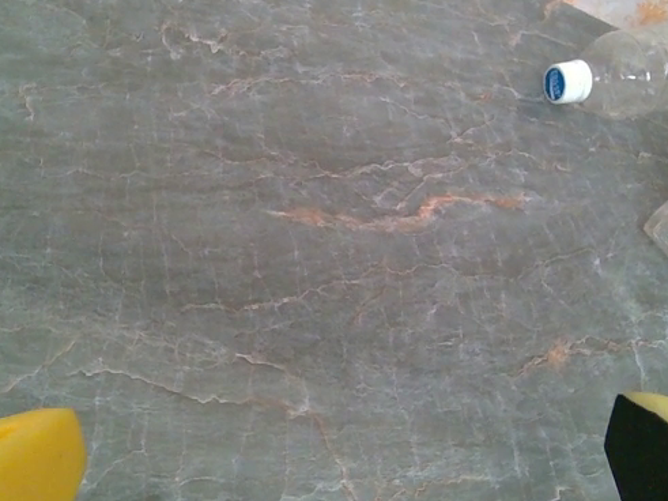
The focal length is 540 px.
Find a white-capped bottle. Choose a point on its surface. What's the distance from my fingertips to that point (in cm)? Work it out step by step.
Where the fingertips would meet: at (343, 422), depth ≈ 9.4 cm
White-capped bottle: at (637, 72), depth ≈ 38.5 cm
Forward = object depth − fingertip depth = 38.5 − 9.4 = 29.1 cm
Right of the fingertips ≈ 21.8 cm
Down from the fingertips ≈ -14.5 cm
Total distance = √(forward² + right² + down²) = √(29.1² + 21.8² + (-14.5)²) = 39.1 cm
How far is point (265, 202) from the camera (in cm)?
28.9
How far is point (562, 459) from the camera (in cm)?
28.0
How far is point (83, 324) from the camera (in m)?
0.23
